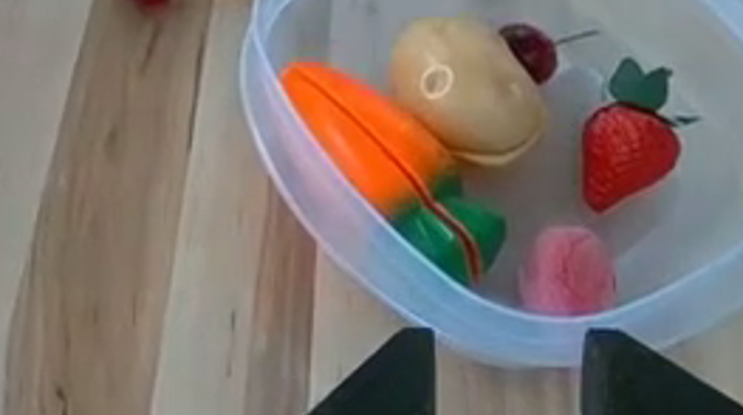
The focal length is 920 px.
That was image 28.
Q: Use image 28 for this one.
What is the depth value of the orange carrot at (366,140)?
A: about 10.6 inches
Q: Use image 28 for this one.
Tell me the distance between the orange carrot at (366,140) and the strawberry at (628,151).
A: about 3.3 inches
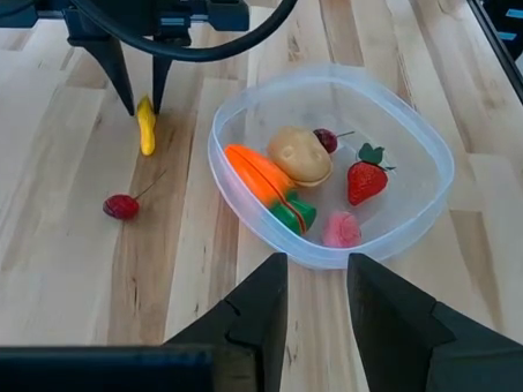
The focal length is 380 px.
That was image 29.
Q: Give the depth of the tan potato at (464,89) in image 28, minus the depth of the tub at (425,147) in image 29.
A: -2.4 inches
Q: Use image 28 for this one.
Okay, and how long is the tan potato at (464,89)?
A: about 2.3 inches
